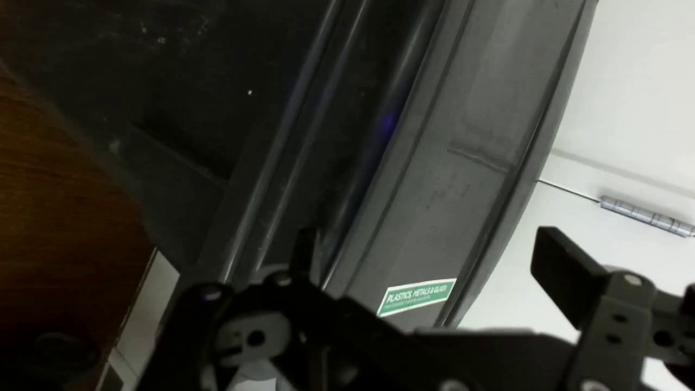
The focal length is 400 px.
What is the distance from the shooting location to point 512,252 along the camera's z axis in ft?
2.291

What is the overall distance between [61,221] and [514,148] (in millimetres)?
1111

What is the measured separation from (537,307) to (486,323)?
9.0cm

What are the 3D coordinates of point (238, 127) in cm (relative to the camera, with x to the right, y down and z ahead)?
(-8.5, -5.3, 30.0)

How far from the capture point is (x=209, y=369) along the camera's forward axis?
0.083 m

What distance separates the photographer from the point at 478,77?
34.2 centimetres

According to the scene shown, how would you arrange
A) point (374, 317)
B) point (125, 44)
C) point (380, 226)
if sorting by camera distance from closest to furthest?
point (374, 317), point (380, 226), point (125, 44)

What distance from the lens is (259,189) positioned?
0.254 metres

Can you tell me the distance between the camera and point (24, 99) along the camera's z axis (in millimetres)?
887

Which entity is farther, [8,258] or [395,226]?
[8,258]

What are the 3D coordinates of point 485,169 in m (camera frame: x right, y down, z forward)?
(0.147, -0.031, 0.435)

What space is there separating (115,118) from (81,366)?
3.403ft

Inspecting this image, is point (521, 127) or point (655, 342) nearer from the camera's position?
point (655, 342)

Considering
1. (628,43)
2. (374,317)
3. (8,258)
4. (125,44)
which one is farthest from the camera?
(8,258)

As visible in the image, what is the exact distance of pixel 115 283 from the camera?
119.8 centimetres

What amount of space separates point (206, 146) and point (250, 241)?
106 millimetres

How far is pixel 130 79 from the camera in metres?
0.411

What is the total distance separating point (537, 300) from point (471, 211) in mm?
317

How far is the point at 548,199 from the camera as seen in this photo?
68.1 cm

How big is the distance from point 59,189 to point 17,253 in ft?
0.620

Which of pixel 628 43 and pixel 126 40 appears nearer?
pixel 126 40

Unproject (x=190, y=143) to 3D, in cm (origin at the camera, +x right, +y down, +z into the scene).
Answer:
(-13.3, -4.5, 33.2)

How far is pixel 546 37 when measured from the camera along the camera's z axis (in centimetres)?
44.1
